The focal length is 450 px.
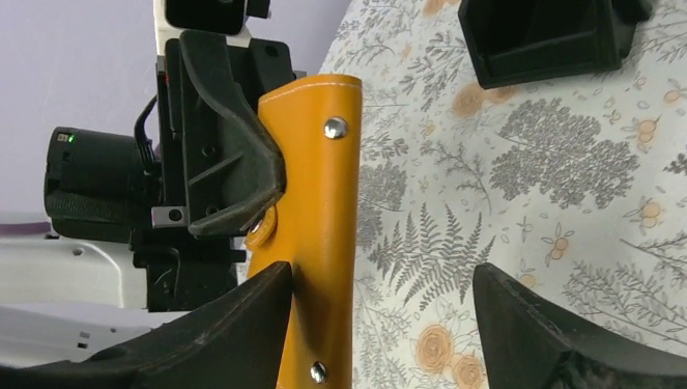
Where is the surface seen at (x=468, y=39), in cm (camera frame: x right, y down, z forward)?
(10.4, -12.8, 36.9)

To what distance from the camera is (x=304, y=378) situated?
14.0cm

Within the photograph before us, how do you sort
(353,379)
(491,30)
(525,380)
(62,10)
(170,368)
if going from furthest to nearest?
1. (62,10)
2. (353,379)
3. (491,30)
4. (525,380)
5. (170,368)

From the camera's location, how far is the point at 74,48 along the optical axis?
2.100 ft

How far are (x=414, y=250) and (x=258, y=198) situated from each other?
27.6 cm

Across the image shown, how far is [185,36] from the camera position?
8.90 inches

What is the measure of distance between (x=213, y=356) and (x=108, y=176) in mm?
231

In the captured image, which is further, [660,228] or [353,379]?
[353,379]

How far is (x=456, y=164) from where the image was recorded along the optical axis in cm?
41.7

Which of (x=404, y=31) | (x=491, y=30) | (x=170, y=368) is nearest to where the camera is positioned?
(x=170, y=368)

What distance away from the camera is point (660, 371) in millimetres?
52

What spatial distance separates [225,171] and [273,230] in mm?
50

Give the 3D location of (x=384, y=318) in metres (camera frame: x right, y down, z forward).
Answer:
(0.040, 0.118, 0.419)

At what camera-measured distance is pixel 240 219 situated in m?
0.19

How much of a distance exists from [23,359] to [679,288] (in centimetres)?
49.1

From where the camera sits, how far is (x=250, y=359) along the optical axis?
0.345 feet

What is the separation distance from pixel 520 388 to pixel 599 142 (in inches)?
10.61

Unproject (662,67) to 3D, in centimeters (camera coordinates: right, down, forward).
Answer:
(21.8, -8.7, 29.0)

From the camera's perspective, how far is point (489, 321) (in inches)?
4.84

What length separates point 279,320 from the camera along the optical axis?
0.430ft

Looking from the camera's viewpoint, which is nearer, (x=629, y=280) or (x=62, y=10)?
(x=629, y=280)
